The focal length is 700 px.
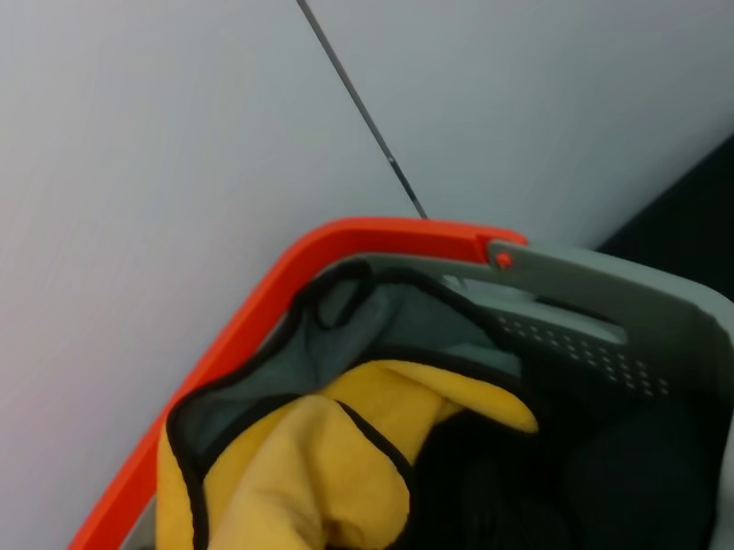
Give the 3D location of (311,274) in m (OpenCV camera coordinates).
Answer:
(-0.029, -0.002, 0.425)

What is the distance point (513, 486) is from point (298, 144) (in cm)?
26.7

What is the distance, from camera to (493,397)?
1.184ft

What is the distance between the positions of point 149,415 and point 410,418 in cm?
18.6

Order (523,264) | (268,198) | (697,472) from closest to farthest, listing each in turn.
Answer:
(697,472)
(523,264)
(268,198)

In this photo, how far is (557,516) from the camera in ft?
0.907

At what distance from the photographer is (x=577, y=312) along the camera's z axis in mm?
390

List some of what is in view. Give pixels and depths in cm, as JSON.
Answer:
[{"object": "towel", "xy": [334, 460], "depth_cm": 35.2}]

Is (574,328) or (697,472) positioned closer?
(697,472)

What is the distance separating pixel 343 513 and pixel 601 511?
0.124 m

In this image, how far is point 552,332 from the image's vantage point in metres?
0.399

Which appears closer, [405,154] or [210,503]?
[210,503]

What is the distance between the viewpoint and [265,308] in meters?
0.406

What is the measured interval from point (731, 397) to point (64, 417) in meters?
0.368

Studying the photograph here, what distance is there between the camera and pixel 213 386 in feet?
1.197

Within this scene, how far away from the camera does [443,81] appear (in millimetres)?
483

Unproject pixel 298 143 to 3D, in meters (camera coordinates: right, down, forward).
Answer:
(-0.040, -0.090, 0.466)

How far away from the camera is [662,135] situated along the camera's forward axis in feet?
1.952
